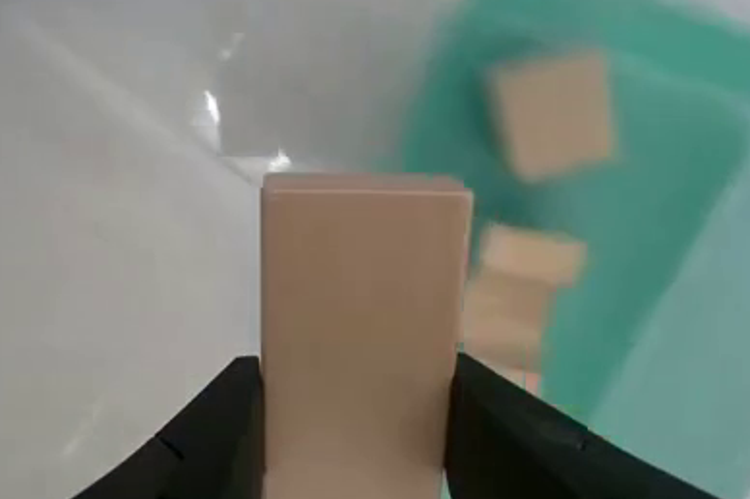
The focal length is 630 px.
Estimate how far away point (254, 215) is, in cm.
22.6
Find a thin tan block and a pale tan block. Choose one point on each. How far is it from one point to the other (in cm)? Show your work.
Thin tan block: at (362, 231), depth ≈ 9.2 cm
Pale tan block: at (530, 256), depth ≈ 19.2 cm
Difference in the image plane ≈ 6.1 cm
Depth difference = 19.2 - 9.2 = 10.0 cm
Total distance = sqrt(difference in the image plane^2 + depth difference^2) = sqrt(6.1^2 + 10.0^2) = 11.7 cm
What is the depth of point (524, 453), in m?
0.072
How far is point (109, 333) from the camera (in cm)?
24.9
